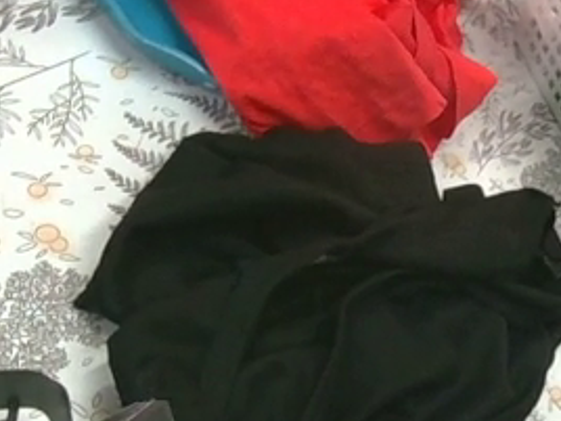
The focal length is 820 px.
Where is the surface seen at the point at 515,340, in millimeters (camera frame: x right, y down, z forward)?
(131, 71, 441)

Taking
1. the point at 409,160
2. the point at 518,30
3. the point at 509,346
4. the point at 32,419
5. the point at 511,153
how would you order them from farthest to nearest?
the point at 518,30, the point at 511,153, the point at 409,160, the point at 509,346, the point at 32,419

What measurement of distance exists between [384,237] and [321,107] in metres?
0.10

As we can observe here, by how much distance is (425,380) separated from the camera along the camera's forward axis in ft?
1.31

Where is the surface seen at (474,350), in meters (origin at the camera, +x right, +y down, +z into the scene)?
(0.102, 0.073, 0.420)

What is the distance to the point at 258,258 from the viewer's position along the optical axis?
0.43 metres

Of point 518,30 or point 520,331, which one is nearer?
point 520,331

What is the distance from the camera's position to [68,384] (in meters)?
0.39

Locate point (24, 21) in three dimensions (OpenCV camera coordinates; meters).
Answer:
(-0.132, -0.097, 0.477)

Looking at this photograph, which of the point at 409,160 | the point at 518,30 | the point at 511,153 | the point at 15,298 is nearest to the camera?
the point at 15,298

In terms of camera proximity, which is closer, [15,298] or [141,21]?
[15,298]

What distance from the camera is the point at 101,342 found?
40.5 centimetres

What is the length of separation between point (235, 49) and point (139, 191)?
0.299ft

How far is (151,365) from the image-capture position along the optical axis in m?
0.36

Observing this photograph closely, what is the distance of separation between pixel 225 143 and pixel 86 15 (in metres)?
0.11

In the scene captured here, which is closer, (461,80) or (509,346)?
(509,346)

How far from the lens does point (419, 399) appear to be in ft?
1.32

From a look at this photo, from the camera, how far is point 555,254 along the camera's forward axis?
465 mm

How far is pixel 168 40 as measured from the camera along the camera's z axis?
1.588ft

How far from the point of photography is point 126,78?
0.48 meters

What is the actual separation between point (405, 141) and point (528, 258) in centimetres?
11.0

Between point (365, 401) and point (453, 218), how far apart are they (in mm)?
106

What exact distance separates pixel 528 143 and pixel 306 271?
0.26 m
